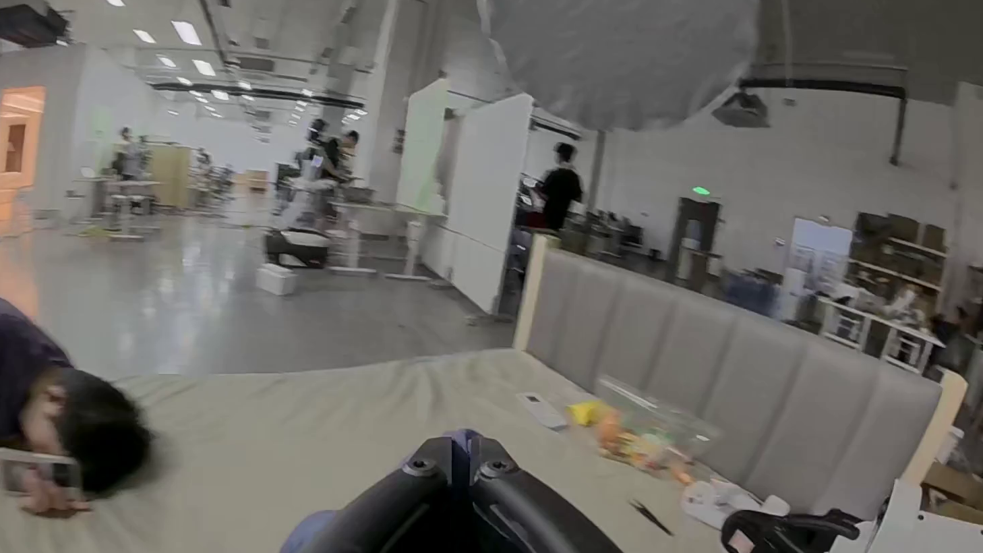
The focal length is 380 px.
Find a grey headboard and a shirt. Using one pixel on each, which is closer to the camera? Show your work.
Grey headboard: pixel (698, 349), depth ≈ 73.2 cm
Shirt: pixel (563, 187), depth ≈ 408.7 cm
Compare the depths: 73.2 < 408.7
Closer: grey headboard
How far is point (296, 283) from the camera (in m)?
3.30
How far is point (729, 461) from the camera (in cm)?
62.5
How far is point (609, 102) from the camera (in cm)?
110.6
